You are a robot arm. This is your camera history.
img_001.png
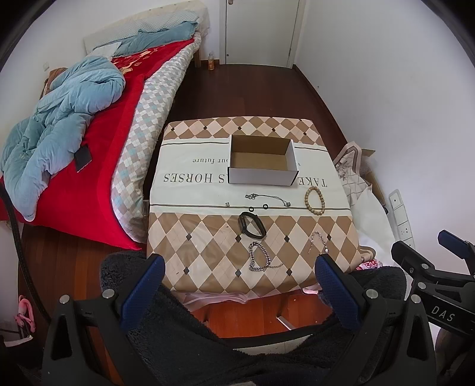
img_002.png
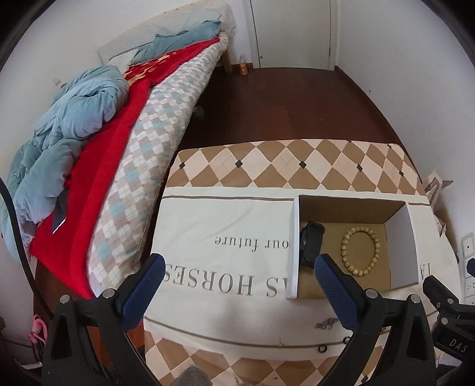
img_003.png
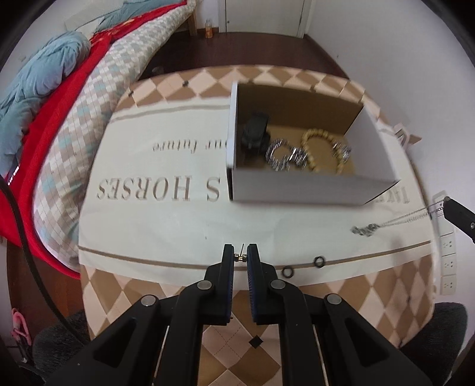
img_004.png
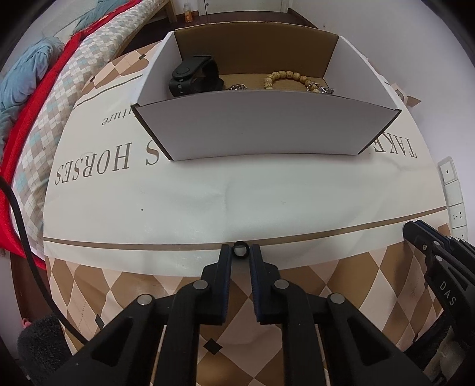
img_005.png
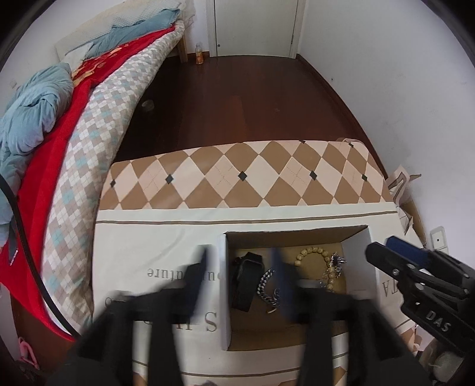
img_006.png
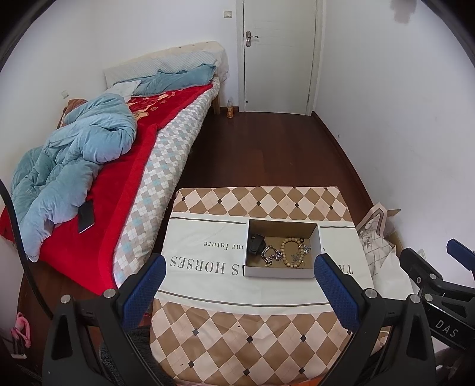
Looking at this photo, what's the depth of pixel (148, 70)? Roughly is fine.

1.50 m

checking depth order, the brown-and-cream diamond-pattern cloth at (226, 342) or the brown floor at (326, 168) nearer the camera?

the brown-and-cream diamond-pattern cloth

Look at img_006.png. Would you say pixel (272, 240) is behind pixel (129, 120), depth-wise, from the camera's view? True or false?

false

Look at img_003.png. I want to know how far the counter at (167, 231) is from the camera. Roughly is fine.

0.19 m

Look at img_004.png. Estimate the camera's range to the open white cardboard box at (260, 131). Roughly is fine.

0.11 m

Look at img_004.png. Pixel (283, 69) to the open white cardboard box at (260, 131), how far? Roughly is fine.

0.13 m

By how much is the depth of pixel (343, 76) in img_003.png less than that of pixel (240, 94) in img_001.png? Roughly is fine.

0.46 m

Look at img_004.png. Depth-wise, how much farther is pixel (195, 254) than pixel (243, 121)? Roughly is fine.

0.02 m

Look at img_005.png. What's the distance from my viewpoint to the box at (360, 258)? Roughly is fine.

0.19 m

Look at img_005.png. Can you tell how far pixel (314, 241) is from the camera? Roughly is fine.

0.22 m

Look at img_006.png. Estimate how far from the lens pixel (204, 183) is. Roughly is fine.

1.27 m

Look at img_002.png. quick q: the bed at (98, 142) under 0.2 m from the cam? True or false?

false

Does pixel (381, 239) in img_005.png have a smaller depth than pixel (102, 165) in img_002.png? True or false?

true

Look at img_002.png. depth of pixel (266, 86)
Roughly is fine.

1.34 m

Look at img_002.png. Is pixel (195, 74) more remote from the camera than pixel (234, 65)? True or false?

false

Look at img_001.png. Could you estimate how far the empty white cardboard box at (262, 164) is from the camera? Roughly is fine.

0.53 m

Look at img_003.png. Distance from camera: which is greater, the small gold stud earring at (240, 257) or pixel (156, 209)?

pixel (156, 209)

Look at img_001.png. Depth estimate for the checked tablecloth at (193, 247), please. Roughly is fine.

0.41 m

